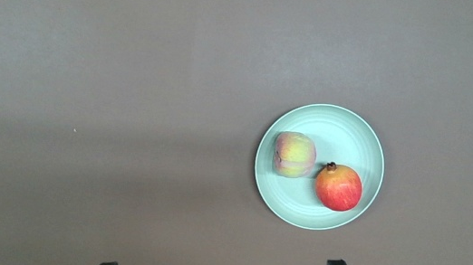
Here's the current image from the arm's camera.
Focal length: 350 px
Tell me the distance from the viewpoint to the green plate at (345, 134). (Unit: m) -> about 0.629 m
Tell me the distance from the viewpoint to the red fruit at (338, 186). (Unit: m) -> about 0.579 m
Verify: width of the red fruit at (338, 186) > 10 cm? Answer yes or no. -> no
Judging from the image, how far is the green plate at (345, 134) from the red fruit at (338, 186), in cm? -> about 10.5 cm
